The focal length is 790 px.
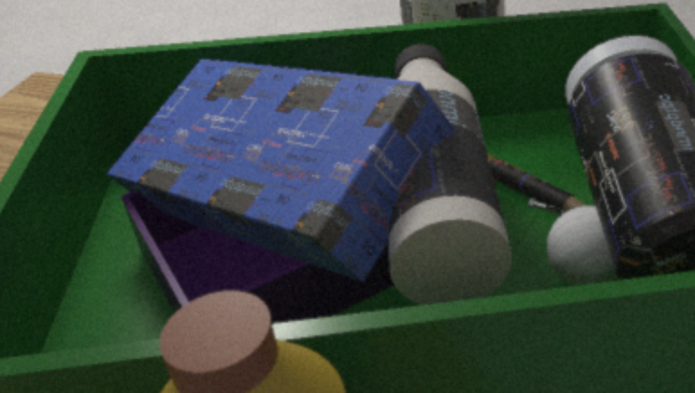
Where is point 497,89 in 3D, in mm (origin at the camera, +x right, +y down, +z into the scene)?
(102, -74, 530)

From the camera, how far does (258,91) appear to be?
42.1 centimetres

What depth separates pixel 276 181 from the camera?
364 millimetres

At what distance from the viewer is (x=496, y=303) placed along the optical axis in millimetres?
307

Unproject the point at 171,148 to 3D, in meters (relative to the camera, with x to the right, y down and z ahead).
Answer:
(-0.089, -0.026, 0.434)

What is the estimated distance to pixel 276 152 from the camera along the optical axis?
1.240ft

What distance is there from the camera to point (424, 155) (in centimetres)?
35.9

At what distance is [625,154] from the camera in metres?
0.34

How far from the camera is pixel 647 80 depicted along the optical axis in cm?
35.9

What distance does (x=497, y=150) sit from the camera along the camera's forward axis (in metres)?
0.51

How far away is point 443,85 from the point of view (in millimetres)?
404

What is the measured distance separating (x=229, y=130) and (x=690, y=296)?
0.775 ft

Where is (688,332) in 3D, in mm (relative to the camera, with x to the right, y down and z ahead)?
(142, 57, 314)
